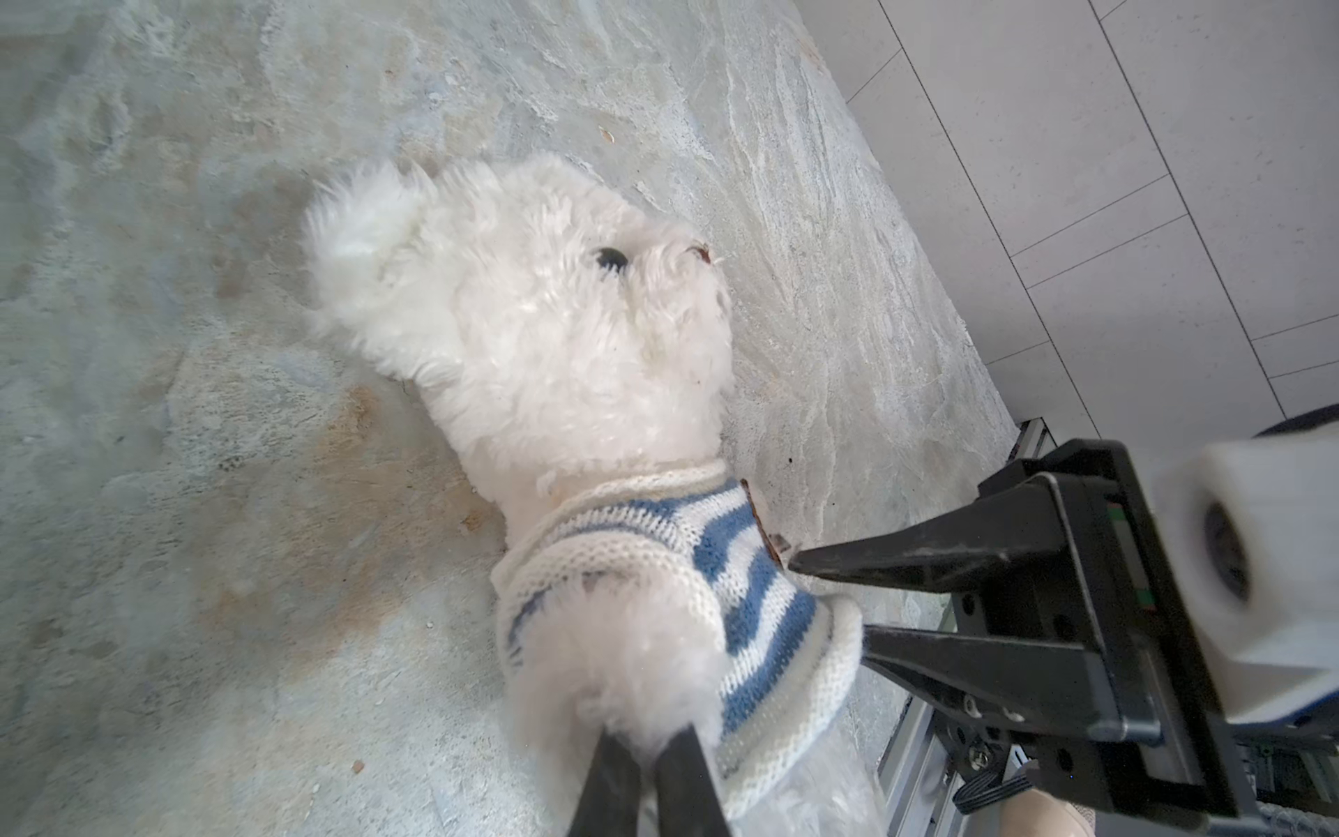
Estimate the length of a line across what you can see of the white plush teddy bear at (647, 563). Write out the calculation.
True size ≈ 18.1 cm
Endpoints: (457, 165), (759, 798)
Size in the image = √((759 - 457)² + (798 - 165)²) = 701 px
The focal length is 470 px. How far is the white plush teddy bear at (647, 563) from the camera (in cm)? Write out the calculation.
Distance from the camera = focal length × true size / size in the image = 470 × 18.1 / 701 = 12.1 cm
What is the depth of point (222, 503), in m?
0.16
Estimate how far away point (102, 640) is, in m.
0.14
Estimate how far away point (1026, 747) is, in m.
0.16
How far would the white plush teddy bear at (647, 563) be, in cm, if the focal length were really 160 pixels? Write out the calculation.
Distance from the camera = focal length × true size / size in the image = 160 × 18.1 / 701 = 4.1 cm
